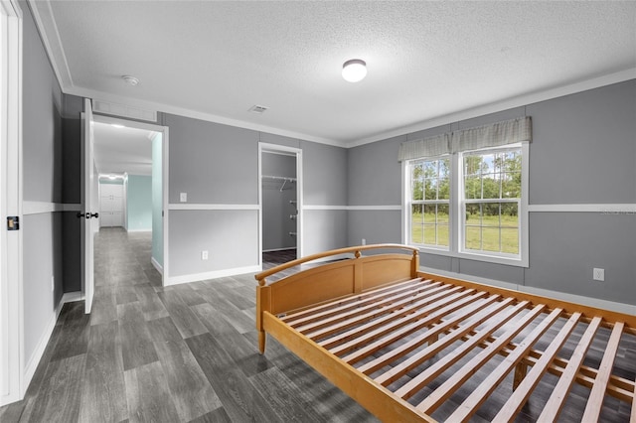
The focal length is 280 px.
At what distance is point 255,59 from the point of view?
2.46 meters

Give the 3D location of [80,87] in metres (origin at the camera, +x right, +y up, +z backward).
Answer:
(-2.58, 1.35, -3.02)

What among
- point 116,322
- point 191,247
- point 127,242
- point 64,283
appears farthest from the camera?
point 127,242

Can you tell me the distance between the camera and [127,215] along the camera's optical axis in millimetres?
10711

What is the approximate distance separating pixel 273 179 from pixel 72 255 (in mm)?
4006

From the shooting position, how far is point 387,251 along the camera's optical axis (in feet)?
15.5

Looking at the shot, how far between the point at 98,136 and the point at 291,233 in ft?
14.1

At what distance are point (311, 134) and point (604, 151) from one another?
3811mm

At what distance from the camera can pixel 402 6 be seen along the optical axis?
1.83 m

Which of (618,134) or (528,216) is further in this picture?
(528,216)

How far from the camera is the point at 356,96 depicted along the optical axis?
330 cm

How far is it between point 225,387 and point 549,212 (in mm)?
3623

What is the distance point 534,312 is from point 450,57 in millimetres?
2111

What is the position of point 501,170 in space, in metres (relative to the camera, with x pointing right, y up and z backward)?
(2.36, 0.53, -3.57)

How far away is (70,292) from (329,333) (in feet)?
9.99

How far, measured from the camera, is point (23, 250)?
157 cm

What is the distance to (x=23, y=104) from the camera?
1.58 metres

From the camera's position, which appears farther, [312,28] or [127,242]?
[127,242]

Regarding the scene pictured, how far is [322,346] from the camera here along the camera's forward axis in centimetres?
140

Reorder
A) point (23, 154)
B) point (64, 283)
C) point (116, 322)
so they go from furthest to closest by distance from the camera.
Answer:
point (64, 283) → point (116, 322) → point (23, 154)

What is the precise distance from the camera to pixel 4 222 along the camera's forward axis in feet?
4.54

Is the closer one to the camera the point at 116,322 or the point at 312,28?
the point at 312,28

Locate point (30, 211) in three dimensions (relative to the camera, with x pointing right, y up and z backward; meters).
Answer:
(-1.75, 0.00, -1.68)
